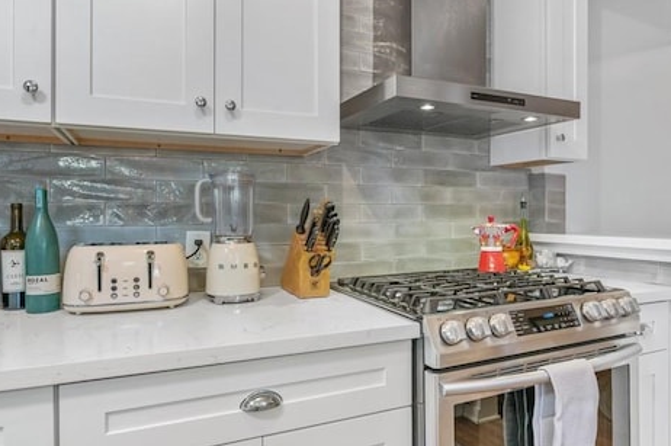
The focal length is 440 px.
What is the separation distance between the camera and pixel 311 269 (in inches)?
59.5

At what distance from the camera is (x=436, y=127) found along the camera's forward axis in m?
1.87

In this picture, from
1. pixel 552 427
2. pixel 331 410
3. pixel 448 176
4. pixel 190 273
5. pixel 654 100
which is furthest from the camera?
pixel 654 100

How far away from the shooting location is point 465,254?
2.10 m

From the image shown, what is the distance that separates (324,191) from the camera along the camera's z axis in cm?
180

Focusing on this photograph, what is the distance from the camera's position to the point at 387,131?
6.29 ft

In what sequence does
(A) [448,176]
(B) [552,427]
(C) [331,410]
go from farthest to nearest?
(A) [448,176] > (B) [552,427] > (C) [331,410]

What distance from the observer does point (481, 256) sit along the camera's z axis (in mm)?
1942

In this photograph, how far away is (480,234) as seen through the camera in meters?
1.95

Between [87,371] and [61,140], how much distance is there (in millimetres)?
854

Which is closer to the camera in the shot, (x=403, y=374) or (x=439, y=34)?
(x=403, y=374)

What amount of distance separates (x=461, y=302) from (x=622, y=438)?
0.84 m

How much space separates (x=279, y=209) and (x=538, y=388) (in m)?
1.07

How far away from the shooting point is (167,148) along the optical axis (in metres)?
1.55

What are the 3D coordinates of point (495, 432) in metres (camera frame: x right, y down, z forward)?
(0.47, 0.61, 1.29)

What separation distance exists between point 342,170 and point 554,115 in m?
0.82

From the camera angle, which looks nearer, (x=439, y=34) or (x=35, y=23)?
(x=35, y=23)

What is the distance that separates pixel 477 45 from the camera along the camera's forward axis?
1749mm

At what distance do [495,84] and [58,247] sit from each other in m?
1.90

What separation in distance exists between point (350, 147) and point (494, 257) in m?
0.78

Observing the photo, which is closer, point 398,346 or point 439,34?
point 398,346

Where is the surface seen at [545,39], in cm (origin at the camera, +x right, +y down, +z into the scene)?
(90, -79, 190)

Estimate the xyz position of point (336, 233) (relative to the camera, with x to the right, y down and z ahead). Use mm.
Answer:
(2, 36, 1550)
